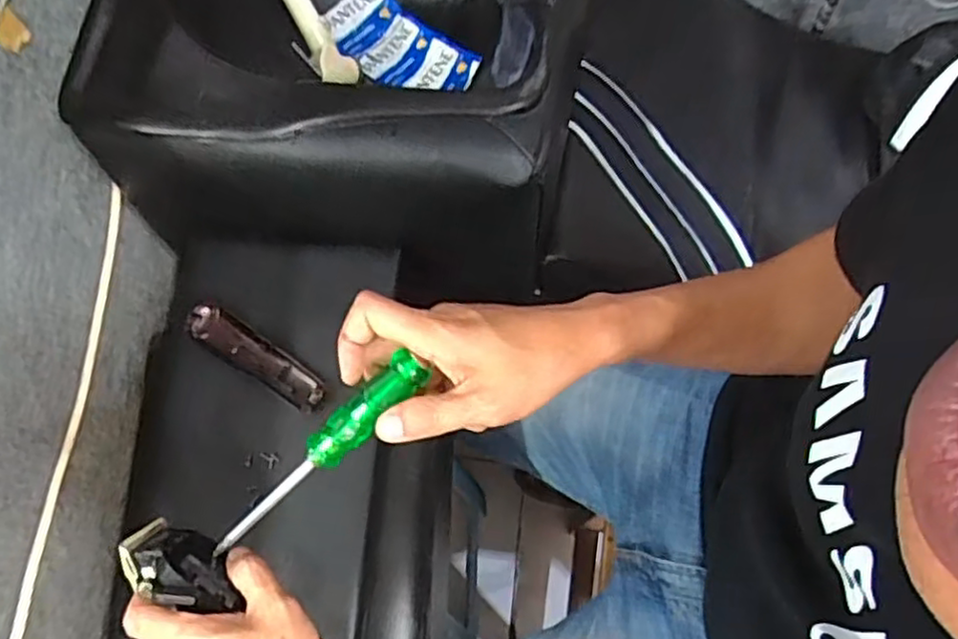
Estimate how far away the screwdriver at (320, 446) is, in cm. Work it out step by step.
Opposite edges: (217, 558), (419, 359)
Real size across the line of sight ≈ 17.4 cm
Size in the image = √((419 − 217)² + (558 − 359)²) = 284 px
Focal length ≈ 710 px
Depth = focal length × real size / size in the image = 710 × 17.4 / 284 = 43.5 cm
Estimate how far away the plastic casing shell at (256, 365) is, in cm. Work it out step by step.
Opposite edges: (190, 313), (323, 402)
Real size across the line of sight ≈ 14.6 cm
Size in the image = √((323 − 190)² + (402 − 313)²) = 160 px
Depth = focal length × real size / size in the image = 710 × 14.6 / 160 = 64.8 cm
